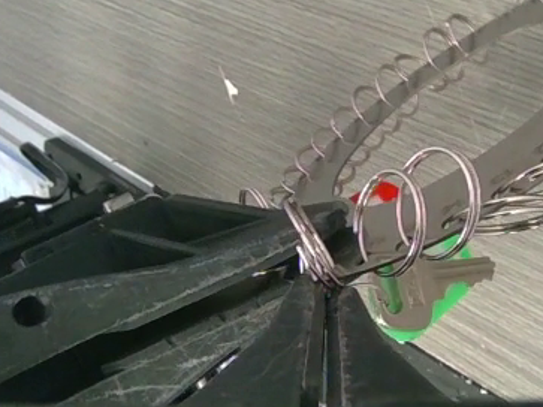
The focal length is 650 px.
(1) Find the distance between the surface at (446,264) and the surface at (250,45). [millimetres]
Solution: About 236 millimeters
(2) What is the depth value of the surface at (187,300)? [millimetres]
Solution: About 162 millimeters
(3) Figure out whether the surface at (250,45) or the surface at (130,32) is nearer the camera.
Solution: The surface at (250,45)
